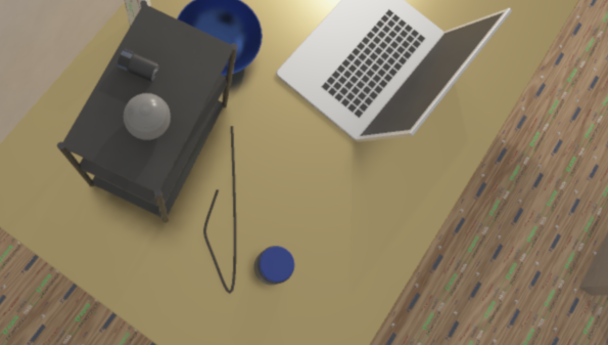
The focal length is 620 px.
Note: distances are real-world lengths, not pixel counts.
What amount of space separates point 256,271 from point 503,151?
4.317 feet

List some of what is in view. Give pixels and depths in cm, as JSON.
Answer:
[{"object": "ball", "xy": [146, 116], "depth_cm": 91.9}, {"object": "laptop", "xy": [381, 62], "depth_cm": 143.0}, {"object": "jar", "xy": [274, 265], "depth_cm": 120.6}]

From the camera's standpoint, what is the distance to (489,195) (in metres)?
2.208

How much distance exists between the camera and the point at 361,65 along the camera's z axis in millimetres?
1421

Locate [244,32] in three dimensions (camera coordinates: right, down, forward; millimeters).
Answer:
(-134, -318, 1380)

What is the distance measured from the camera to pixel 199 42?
103.5 centimetres

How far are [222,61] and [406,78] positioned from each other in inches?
21.47

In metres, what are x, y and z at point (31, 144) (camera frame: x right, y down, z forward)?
(-0.578, -0.058, 1.261)

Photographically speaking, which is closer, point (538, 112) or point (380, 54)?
point (380, 54)

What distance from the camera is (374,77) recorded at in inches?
55.89

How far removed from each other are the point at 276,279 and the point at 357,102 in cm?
45.0

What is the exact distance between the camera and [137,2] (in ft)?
3.969

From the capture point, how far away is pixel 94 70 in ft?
4.328

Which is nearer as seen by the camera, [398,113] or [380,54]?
[398,113]

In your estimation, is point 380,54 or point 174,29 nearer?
point 174,29

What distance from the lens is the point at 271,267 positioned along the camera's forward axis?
3.952ft

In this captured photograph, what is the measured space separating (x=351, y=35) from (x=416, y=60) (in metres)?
0.163

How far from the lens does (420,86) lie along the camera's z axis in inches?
52.07
